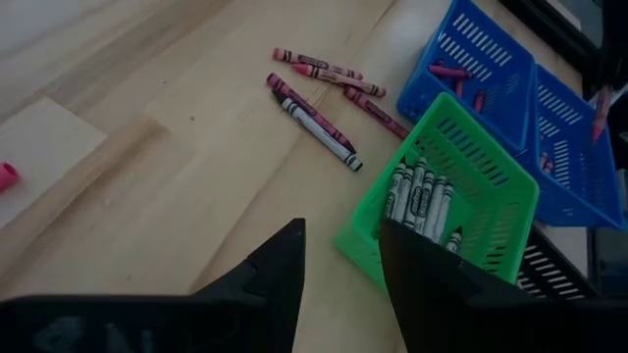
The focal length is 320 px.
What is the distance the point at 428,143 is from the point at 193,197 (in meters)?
0.196

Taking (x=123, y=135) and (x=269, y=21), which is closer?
(x=123, y=135)

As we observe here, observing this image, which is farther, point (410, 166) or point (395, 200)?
point (410, 166)

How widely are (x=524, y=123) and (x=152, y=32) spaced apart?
31.3 centimetres

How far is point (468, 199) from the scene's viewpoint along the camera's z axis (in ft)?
0.942

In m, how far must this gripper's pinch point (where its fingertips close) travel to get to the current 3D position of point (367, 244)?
0.071

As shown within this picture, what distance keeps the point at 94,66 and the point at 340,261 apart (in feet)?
0.679

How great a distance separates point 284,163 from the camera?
0.764 ft

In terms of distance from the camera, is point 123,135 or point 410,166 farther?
point 410,166

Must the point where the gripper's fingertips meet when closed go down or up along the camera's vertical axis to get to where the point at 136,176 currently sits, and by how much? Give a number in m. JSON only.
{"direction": "up", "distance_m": 0.021}

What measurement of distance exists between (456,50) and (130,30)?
324mm

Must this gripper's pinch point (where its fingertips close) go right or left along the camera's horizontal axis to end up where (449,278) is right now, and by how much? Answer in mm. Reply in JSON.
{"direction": "right", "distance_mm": 17}

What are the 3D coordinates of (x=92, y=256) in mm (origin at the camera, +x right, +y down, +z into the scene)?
(-117, 40, 165)

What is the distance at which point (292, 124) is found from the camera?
0.816 feet

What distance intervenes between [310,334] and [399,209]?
0.112m

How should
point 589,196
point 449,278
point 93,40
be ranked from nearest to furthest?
point 449,278 < point 93,40 < point 589,196

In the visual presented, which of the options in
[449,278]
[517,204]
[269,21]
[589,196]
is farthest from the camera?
[589,196]

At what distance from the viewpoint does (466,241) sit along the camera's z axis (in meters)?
0.263

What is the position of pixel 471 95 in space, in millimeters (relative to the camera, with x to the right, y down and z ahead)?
(176, -95, 358)

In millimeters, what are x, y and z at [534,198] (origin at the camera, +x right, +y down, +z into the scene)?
(170, 15, 245)

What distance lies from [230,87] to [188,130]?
0.049m

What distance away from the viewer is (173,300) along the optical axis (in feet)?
0.115

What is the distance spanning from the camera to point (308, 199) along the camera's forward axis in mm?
230

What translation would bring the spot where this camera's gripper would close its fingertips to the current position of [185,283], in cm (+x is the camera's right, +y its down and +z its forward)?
(-8.4, 4.0, 6.9)

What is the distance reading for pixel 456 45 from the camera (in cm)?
35.6

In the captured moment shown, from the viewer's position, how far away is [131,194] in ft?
0.603

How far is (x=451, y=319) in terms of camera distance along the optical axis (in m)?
0.062
